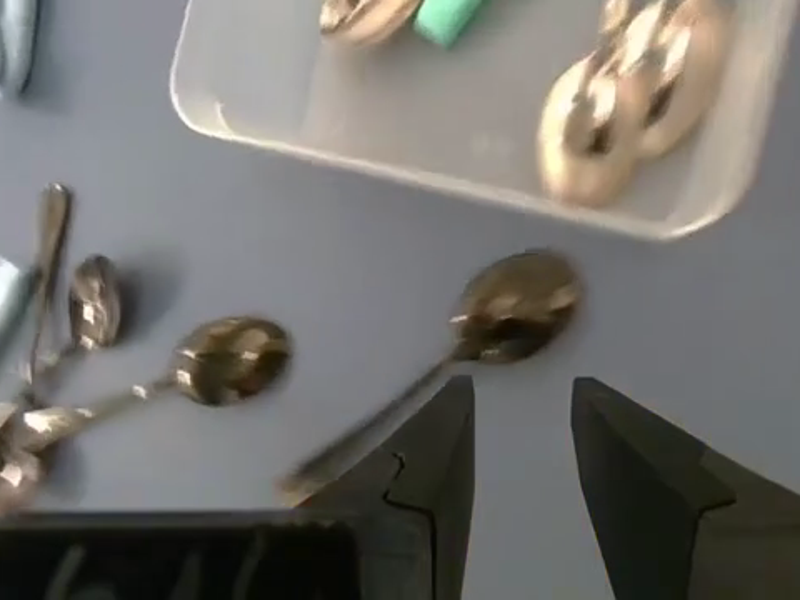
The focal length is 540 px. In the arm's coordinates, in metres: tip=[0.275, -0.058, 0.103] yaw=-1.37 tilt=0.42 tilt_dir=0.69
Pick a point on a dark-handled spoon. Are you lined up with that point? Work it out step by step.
Dark-handled spoon: pixel (512, 309)
Going straight down, the gripper lands at: (560, 356)
Error right in the image ≈ -0.019 m
Error up in the image ≈ 0.019 m
Image right, in the arm's axes = (cos(yaw), sin(yaw)) = (cos(-1.37), sin(-1.37)) = (0.199, -0.980)
Image up, in the arm's axes = (-sin(yaw), cos(yaw)) = (0.980, 0.199)
Move = error right × image right + error up × image up = -0.019 × (0.199, -0.980) + 0.019 × (0.980, 0.199) = (0.015, 0.022) m
Target = tip + move = (0.275, -0.058) + (0.015, 0.022) = (0.290, -0.036) m
Distance to move = √(0.015² + 0.022²) = 0.027 m
Lined up (within 0.02 m)? 0.027 ≥ 0.02, so no
